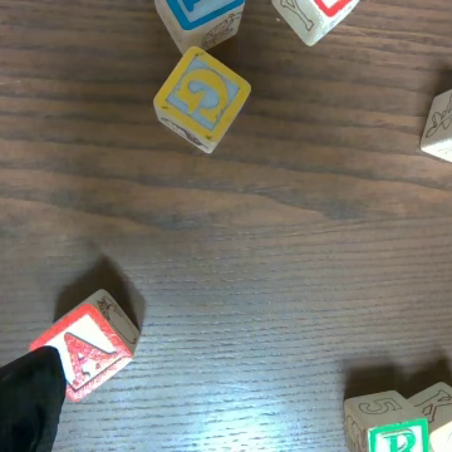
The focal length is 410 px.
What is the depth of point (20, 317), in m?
0.185
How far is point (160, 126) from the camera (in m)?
0.193
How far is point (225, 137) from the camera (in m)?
0.199
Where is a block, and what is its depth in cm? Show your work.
Location: (202, 94)
Edges: (168, 77), (232, 121)
Apparent span = √((232 − 168)² + (121 − 77)²) = 78 px
Actual span ≈ 3.1 cm
Depth = focal length × actual span / apparent span = 410 × 3.1 / 78 = 16.3 cm
